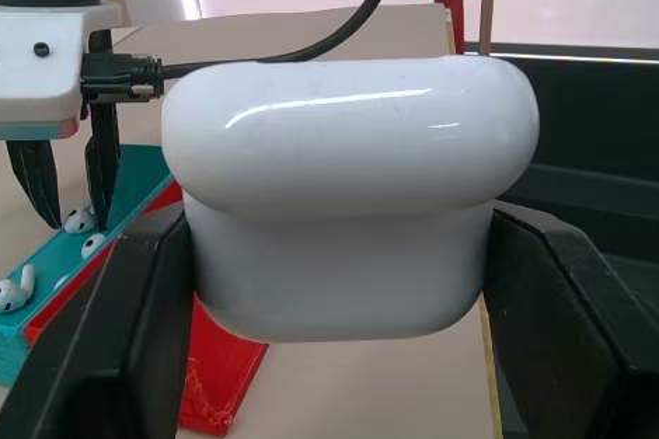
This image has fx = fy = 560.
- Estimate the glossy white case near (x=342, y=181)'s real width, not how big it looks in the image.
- around 0.046 m
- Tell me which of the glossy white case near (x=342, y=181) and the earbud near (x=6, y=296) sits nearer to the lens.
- the glossy white case
